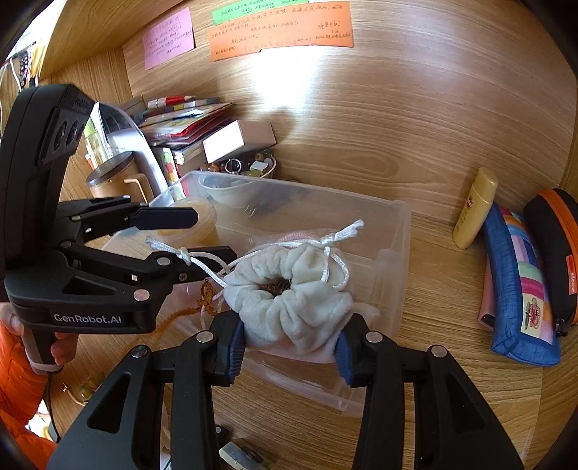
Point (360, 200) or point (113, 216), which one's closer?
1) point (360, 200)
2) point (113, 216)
2
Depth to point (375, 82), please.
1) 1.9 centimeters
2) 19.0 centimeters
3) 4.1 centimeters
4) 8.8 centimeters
2
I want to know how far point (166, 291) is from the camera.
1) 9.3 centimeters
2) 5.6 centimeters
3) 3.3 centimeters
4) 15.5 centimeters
1
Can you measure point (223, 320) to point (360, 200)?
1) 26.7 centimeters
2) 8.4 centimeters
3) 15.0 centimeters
3
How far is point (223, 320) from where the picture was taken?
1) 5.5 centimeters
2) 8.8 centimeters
2
